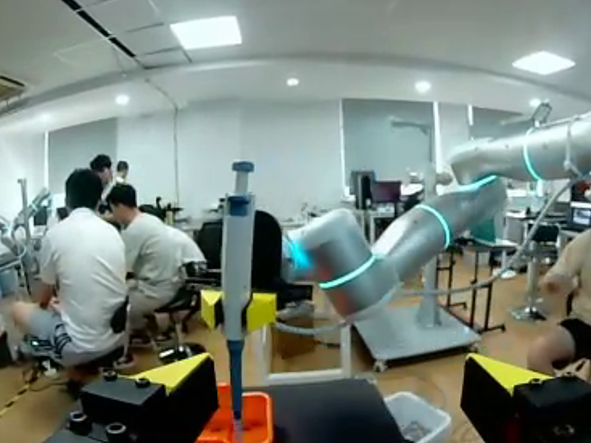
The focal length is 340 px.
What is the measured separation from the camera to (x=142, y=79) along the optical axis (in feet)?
11.317

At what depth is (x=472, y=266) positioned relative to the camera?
406.5 cm

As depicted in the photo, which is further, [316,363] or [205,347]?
[205,347]

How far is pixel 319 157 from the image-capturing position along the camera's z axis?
5.323 m

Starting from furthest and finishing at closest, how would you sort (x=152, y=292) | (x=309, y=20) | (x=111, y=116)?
(x=111, y=116)
(x=309, y=20)
(x=152, y=292)

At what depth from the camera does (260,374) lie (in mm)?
1978

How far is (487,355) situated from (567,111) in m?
5.352

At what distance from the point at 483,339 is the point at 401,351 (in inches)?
30.36

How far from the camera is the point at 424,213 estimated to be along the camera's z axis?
0.539m

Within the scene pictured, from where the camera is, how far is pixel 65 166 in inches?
198.56

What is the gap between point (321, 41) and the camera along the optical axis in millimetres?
3190

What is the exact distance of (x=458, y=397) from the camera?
1582mm

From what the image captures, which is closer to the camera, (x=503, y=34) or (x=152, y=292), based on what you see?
(x=152, y=292)

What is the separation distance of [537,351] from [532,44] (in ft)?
10.355

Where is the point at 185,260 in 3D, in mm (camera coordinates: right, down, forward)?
(-855, 293, 2557)

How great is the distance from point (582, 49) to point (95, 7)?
4.480 m

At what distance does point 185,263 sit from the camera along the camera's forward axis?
2.508 metres

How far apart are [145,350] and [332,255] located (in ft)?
8.176

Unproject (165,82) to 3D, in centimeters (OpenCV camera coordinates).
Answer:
(-164.8, -170.3, 377.9)

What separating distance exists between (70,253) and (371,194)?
14.720 feet

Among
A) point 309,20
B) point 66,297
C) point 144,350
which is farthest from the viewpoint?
point 309,20

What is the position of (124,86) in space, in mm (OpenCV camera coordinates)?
(-2109, -1632, 3558)

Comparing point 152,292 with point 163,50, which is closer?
point 152,292
